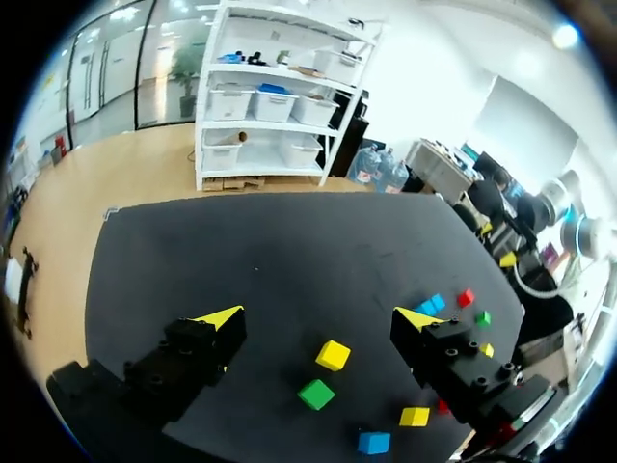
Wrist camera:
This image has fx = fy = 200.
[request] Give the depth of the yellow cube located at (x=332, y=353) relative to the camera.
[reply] Maybe 22.3 centimeters.
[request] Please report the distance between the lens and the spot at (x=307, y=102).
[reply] Estimated at 124.9 centimeters.
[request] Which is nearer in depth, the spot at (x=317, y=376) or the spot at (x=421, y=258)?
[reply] That would be the spot at (x=317, y=376).
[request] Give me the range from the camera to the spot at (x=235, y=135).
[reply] Looks like 121.6 centimeters.
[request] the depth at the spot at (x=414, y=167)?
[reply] Looks like 288.1 centimeters.
